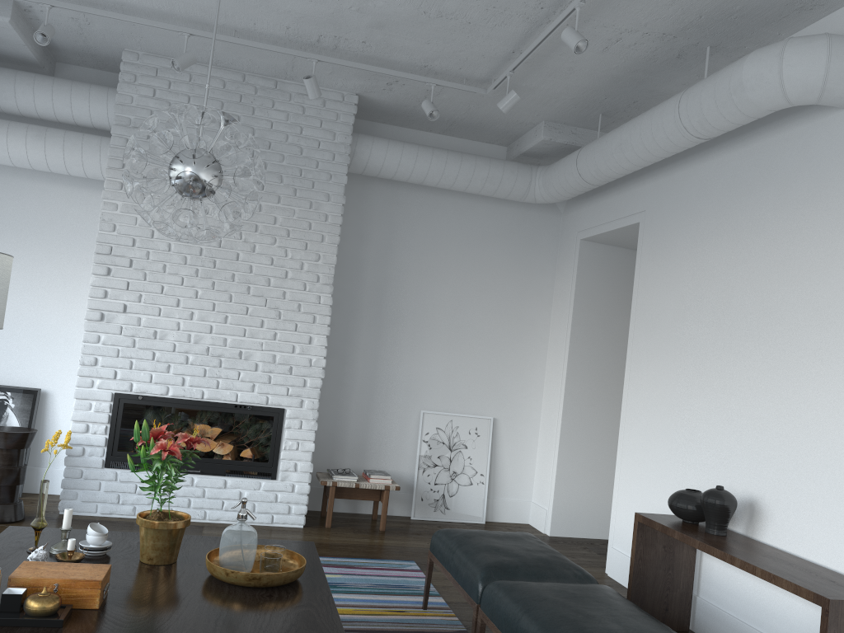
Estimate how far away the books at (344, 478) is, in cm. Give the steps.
Edges: (332, 478), (357, 479)
Physical size: about 19.3 cm
Size in the image = sqrt((357 - 332)^2 + (479 - 478)^2) = 25 px
Focal length: about 730 px
Distance from the camera = focal length * physical size / size in the image = 730 * 19.3 / 25 = 563.6 cm
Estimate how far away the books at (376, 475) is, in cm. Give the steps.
Edges: (362, 474), (390, 475)
Physical size: about 21.8 cm
Size in the image = sqrt((390 - 362)^2 + (475 - 474)^2) = 28 px
Distance from the camera = focal length * physical size / size in the image = 730 * 21.8 / 28 = 568.4 cm
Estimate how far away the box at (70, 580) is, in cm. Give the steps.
Edges: (7, 581), (109, 586)
Physical size: about 33.0 cm
Size in the image = sqrt((109 - 7)^2 + (586 - 581)^2) = 102 px
Distance from the camera = focal length * physical size / size in the image = 730 * 33.0 / 102 = 236.2 cm
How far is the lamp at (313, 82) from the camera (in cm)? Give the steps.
Edges: (313, 60), (317, 99)
Physical size: about 25.0 cm
Size in the image = sqrt((317 - 313)^2 + (99 - 60)^2) = 39 px
Distance from the camera = focal length * physical size / size in the image = 730 * 25.0 / 39 = 467.9 cm
